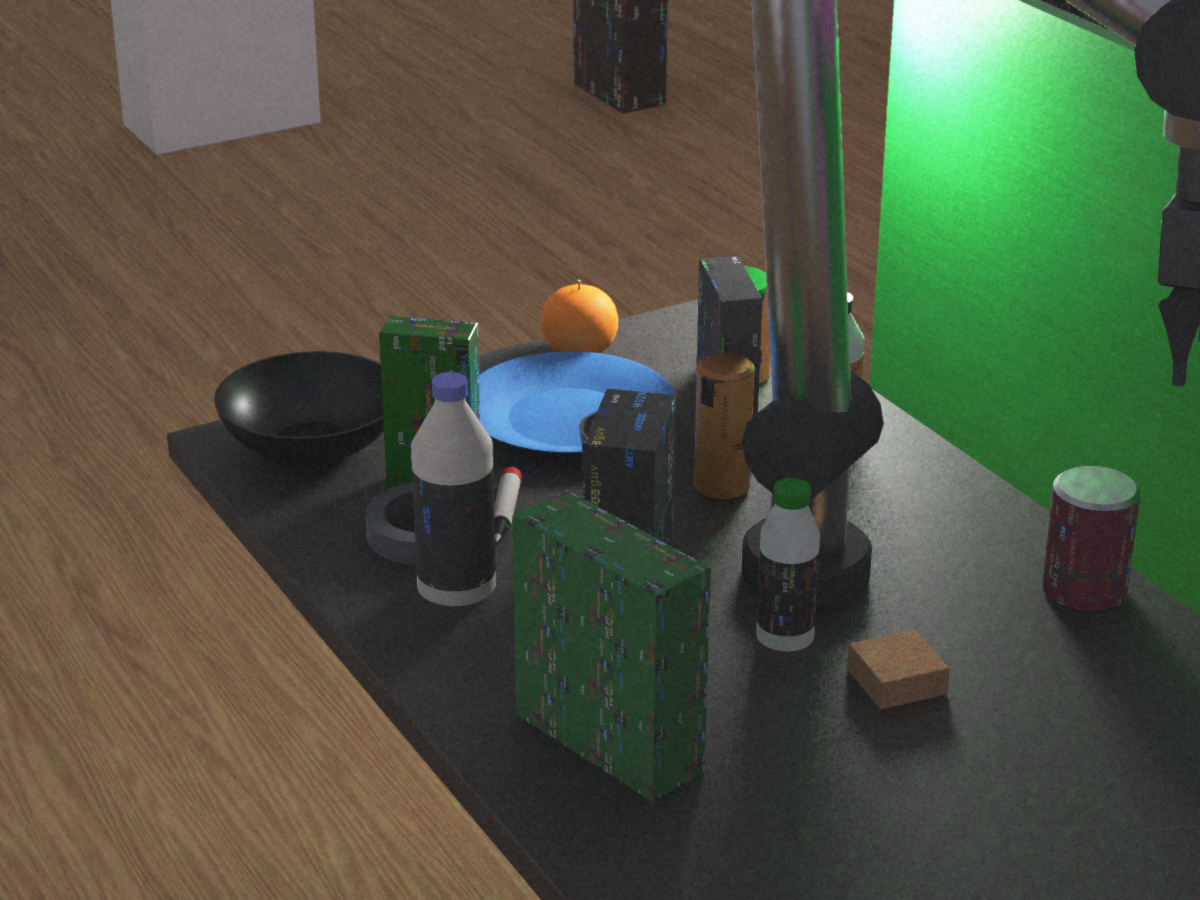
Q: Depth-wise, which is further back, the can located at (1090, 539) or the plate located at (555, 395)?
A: The plate is further.
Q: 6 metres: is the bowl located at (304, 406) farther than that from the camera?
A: no
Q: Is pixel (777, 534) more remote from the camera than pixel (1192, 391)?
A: no
